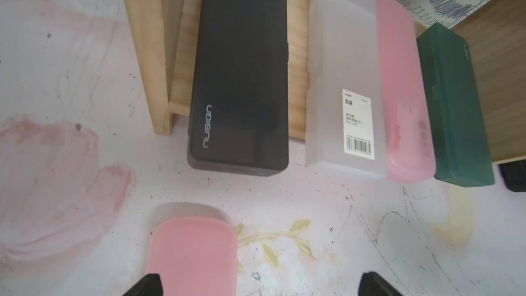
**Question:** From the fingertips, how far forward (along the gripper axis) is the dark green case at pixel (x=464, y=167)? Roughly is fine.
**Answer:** about 14 centimeters

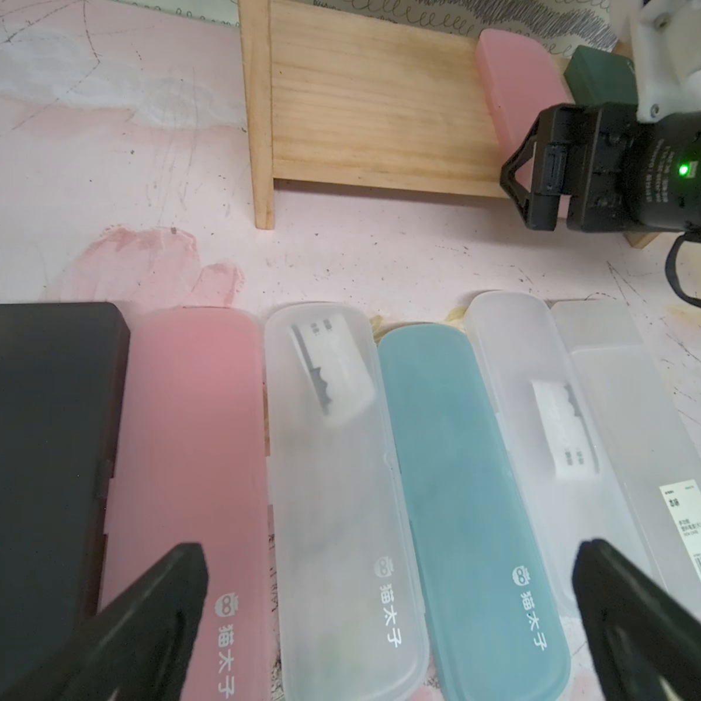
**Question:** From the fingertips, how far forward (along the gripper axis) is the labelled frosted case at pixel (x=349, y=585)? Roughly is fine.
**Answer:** about 7 centimeters

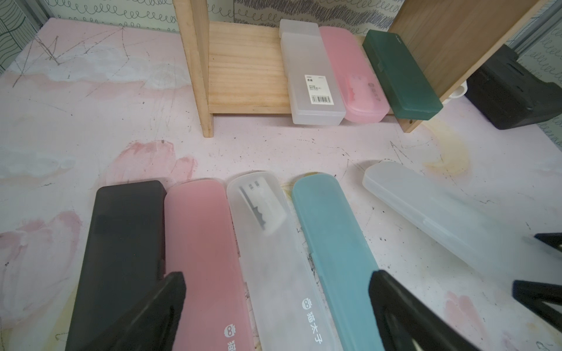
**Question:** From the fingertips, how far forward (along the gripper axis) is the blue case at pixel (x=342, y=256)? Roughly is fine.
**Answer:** about 12 centimeters

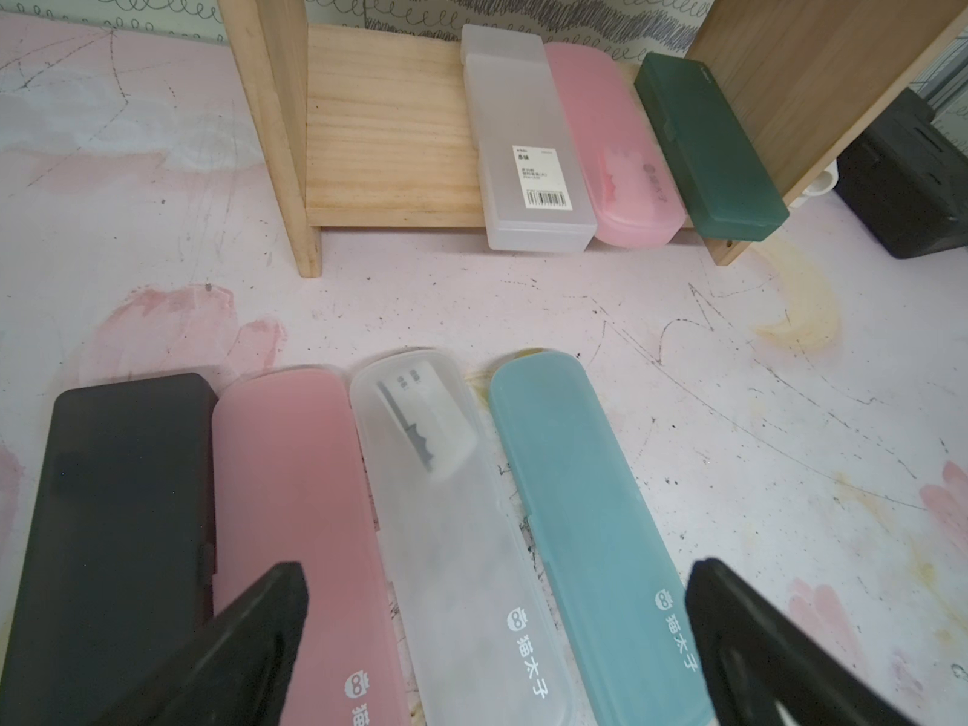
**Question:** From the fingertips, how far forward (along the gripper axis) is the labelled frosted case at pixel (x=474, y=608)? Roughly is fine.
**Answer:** about 8 centimeters

